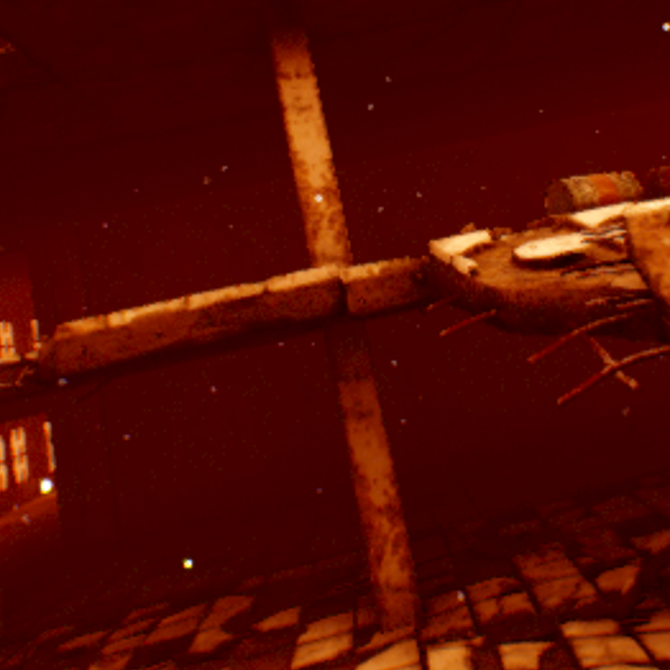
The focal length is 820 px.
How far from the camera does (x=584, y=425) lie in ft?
49.3

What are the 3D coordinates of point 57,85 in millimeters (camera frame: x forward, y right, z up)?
(8687, -2917, 2680)

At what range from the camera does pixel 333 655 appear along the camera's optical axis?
781 centimetres

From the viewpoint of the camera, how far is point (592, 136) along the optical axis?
15.5m

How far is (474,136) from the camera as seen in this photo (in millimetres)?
15372

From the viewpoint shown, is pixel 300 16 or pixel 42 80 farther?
pixel 42 80

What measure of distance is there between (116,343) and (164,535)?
30.6 ft

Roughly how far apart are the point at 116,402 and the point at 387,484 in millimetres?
9067

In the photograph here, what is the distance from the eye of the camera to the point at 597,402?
1560cm

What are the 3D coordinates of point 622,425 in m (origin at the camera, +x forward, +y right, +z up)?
(14.14, 4.93, -1.45)

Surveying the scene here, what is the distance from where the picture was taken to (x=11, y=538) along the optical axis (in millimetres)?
18855

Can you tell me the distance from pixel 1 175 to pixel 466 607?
8.28 meters

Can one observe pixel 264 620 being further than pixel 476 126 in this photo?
No

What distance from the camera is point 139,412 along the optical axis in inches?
629

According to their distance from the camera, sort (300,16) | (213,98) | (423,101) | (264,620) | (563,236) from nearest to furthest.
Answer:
(563,236) < (300,16) < (264,620) < (213,98) < (423,101)

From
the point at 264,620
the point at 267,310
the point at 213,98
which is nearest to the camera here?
the point at 267,310

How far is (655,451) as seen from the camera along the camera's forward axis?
1173cm

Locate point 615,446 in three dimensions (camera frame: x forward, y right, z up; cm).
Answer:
(1273, 430, -160)

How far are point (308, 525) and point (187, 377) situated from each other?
4319mm

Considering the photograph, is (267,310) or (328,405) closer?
(267,310)

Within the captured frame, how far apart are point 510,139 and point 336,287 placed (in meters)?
10.7

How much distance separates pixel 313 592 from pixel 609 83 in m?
9.00

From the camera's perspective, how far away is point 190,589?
11.1m
